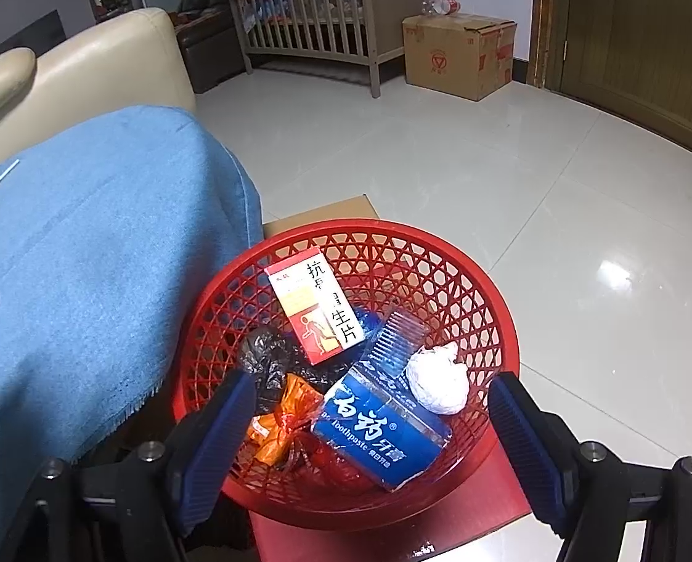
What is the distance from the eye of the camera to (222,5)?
2342mm

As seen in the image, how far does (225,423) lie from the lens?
91mm

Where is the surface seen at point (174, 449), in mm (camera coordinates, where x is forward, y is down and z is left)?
(76, 39, 40)

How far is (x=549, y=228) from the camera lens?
3.416 ft

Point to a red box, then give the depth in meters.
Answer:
[460, 528], 0.263 meters

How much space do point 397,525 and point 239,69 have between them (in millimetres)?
2899

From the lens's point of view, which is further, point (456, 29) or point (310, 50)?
point (310, 50)

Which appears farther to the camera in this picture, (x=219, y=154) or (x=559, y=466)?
(x=219, y=154)

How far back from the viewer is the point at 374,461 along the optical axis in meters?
0.24

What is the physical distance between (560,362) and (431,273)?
65.7 centimetres

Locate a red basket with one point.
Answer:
(423, 251)

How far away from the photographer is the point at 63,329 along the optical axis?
227 mm

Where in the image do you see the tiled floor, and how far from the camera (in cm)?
[577, 220], 104.5 cm

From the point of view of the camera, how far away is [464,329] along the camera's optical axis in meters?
0.30

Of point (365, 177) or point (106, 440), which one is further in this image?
point (365, 177)

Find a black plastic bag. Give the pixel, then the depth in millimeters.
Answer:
[266, 358], 297 millimeters

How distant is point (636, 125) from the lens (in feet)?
4.63

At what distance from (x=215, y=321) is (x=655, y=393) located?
0.95 m

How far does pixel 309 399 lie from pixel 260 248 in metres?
0.13

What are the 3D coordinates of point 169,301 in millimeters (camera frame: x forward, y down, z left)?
(236, 14, 119)

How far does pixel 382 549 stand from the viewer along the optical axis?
0.26 m

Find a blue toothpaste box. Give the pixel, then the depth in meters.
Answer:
(383, 426), 0.251 meters

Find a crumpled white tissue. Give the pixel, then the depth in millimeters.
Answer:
[439,380], 269 millimeters
